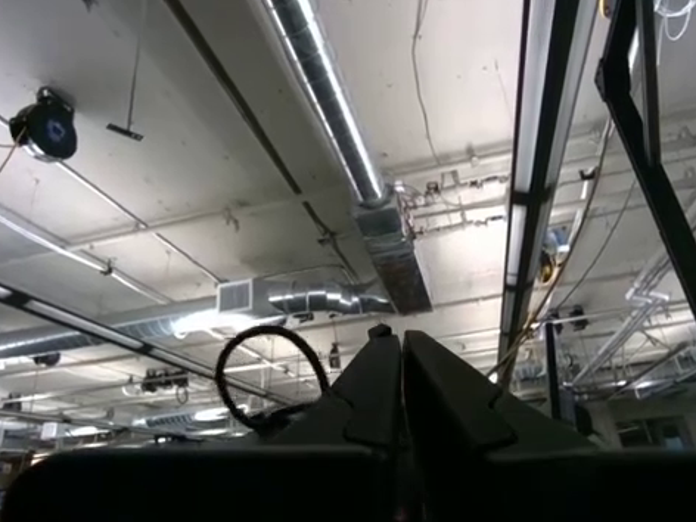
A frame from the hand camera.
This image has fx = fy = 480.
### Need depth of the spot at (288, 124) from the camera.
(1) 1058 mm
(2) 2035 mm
2

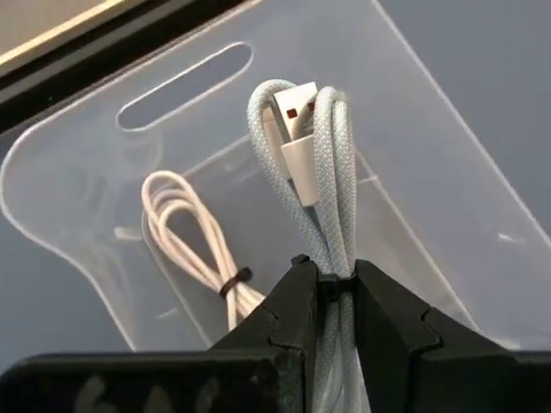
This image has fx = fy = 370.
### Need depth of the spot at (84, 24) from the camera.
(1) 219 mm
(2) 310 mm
1

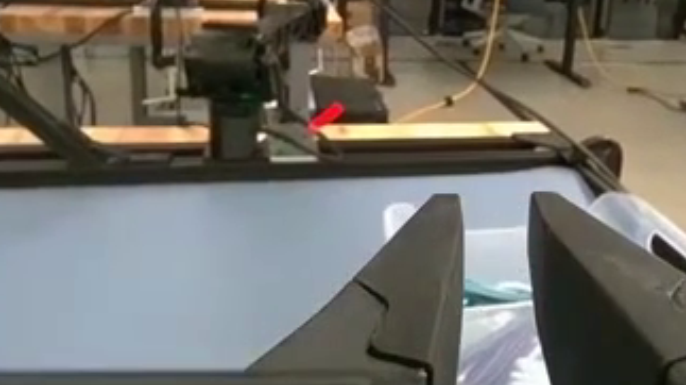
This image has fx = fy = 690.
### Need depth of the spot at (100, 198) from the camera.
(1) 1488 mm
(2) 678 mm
2

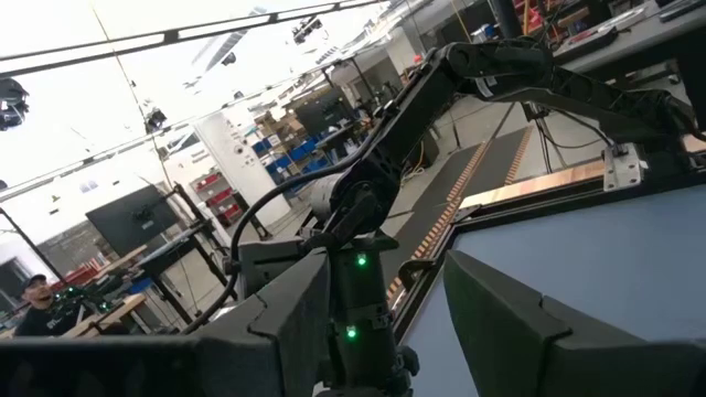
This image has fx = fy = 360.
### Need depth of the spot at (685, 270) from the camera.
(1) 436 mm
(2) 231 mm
1

